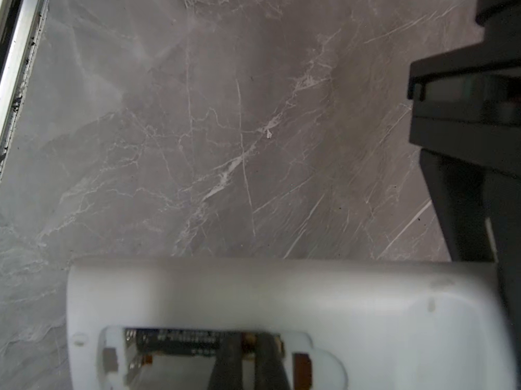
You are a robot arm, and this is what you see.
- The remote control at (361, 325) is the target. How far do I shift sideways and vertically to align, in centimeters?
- right: 2.6 cm; up: 1.7 cm
